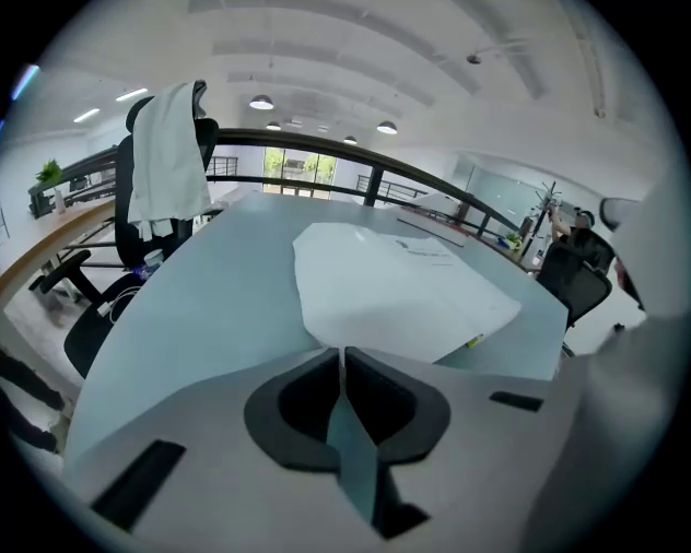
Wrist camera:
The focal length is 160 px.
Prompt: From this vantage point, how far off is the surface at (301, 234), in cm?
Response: It's about 29.9 cm away.

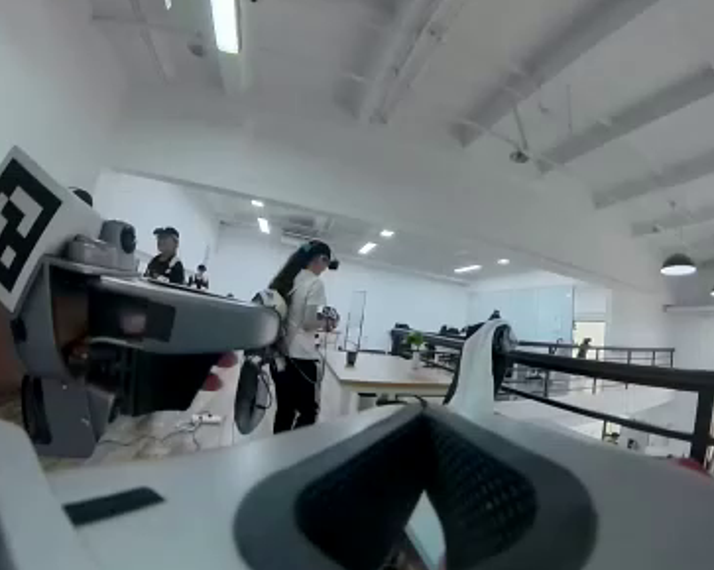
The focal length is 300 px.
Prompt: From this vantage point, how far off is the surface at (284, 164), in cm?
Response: It's about 343.1 cm away.

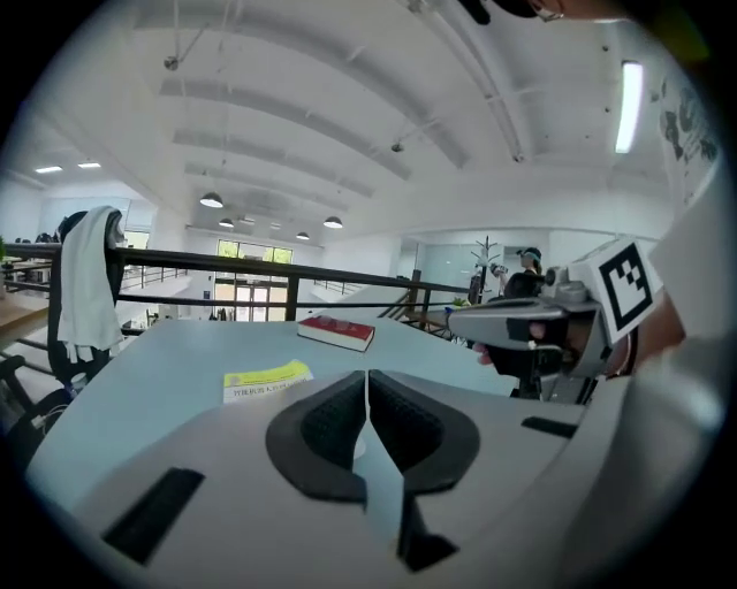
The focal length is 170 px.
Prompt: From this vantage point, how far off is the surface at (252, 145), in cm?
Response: It's about 280.0 cm away.

